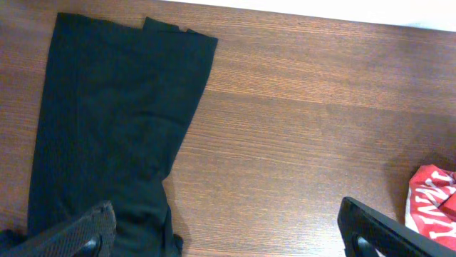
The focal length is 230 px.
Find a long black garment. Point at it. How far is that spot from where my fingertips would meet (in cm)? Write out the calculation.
Where the fingertips would meet: at (226, 210), depth ≈ 9.5 cm
Long black garment: at (107, 128), depth ≈ 36.1 cm
Ahead = object depth - fingertip depth = 36.1 - 9.5 = 26.6 cm
Right of the fingertips ≈ -18.9 cm
Down from the fingertips ≈ -3.3 cm
Total distance = √(ahead² + right² + down²) = √(26.6² + (-18.9)² + (-3.3)²) = 32.8 cm
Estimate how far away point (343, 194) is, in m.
0.366
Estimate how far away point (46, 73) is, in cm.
36.8
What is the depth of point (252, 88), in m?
0.380
